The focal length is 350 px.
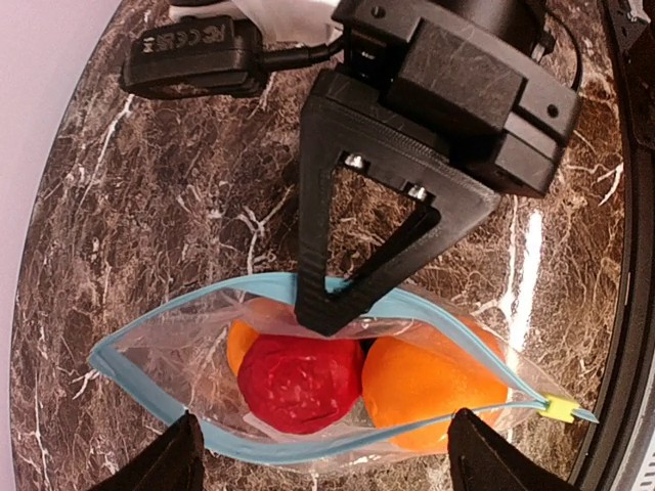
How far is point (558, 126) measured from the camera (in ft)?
0.21

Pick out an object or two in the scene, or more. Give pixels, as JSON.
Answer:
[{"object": "clear blue-zip plastic bag", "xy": [155, 358]}]

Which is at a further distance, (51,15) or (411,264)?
(51,15)

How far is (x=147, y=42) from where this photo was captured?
3.89 inches

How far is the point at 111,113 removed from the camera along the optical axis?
378mm

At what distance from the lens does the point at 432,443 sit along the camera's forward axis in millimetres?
142

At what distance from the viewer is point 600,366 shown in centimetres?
22.4

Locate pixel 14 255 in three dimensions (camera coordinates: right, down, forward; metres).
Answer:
(-0.460, 0.012, 0.393)

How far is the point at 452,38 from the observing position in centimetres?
6.3

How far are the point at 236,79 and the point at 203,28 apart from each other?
0.02 meters

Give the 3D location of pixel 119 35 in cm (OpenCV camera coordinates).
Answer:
(-30.5, -32.3, 40.9)

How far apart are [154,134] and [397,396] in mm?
359

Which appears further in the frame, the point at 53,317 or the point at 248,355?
the point at 53,317

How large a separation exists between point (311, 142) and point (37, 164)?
53.4 cm

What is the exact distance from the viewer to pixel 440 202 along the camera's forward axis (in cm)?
9.9

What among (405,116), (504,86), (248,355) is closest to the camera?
(504,86)

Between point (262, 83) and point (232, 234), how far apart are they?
205 millimetres

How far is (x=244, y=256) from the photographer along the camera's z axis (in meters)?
0.31
